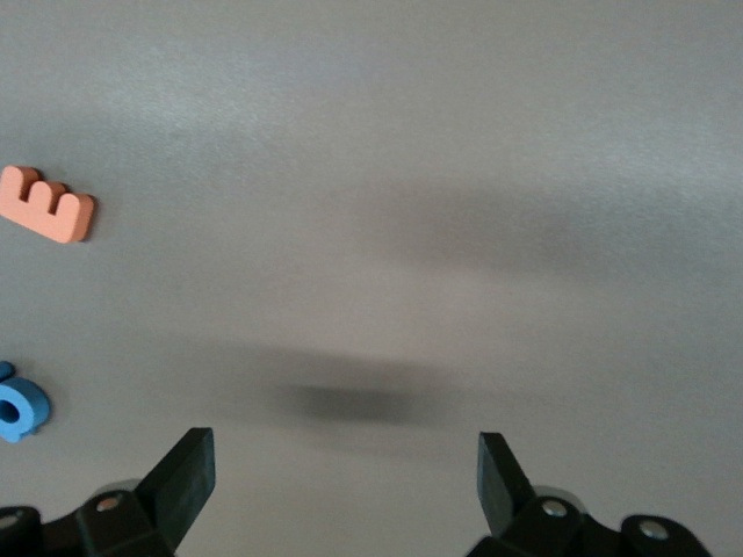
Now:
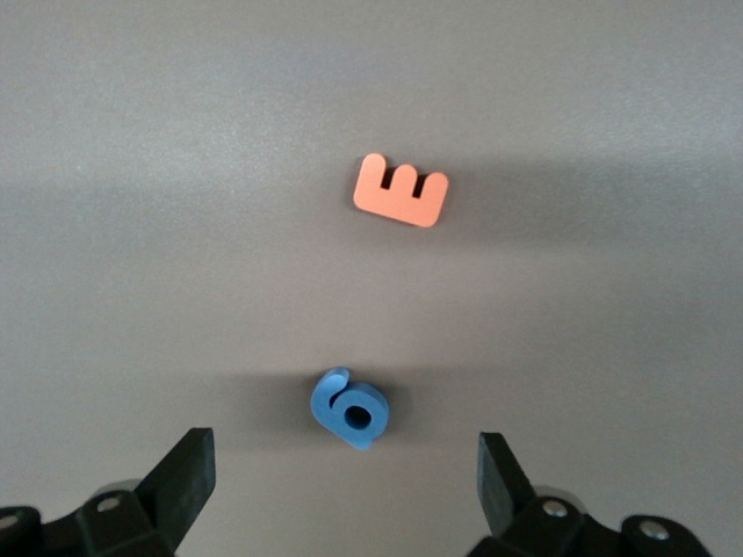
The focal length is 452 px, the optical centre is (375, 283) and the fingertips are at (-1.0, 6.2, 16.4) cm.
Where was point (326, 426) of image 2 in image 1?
out of view
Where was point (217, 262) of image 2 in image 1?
out of view
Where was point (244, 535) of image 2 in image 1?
out of view
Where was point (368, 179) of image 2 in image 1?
[8, 188]
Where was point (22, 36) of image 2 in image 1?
out of view
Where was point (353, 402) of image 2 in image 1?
[3, 396]
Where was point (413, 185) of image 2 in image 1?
[49, 201]
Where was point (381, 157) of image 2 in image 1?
[18, 170]
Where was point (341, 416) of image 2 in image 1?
out of view
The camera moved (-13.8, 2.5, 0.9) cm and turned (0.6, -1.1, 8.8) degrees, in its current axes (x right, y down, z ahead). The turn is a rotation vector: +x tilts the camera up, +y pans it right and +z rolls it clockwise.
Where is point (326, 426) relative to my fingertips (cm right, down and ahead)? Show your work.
Same point in image 1: out of view, so can't triangulate
Depth ≈ 18.7 cm
Right of the camera = (x - centre x) * depth / focal length = (326 - 375) * 18.7 / 452 = -2.0 cm
Down from the camera = (y - centre y) * depth / focal length = (426 - 283) * 18.7 / 452 = 5.9 cm
From the fingertips = (right, down, depth) - fingertips = (-2.0, 5.9, 18.7) - (-1.0, 6.2, 16.4) = (-1.0, -0.3, 2.3) cm
Between the fingers? no
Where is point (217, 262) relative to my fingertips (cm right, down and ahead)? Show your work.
Same point in image 1: out of view, so can't triangulate
Depth ≈ 18.0 cm
Right of the camera = (x - centre x) * depth / focal length = (217 - 375) * 18.0 / 452 = -6.3 cm
Down from the camera = (y - centre y) * depth / focal length = (262 - 283) * 18.0 / 452 = -0.8 cm
From the fingertips = (right, down, depth) - fingertips = (-6.3, -0.8, 18.0) - (-1.0, 6.2, 16.4) = (-5.3, -7.0, 1.6) cm
Between the fingers? no
